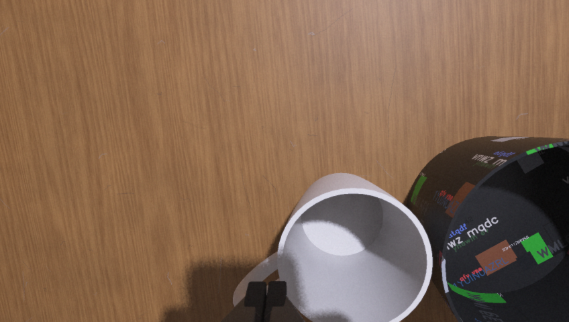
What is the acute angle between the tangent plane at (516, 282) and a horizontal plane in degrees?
0°
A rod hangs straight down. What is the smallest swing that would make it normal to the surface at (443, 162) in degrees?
87°
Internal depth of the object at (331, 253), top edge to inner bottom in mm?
74mm
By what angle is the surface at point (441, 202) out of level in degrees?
89°
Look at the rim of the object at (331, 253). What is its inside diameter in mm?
67mm
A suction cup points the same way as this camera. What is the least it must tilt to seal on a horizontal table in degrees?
9°
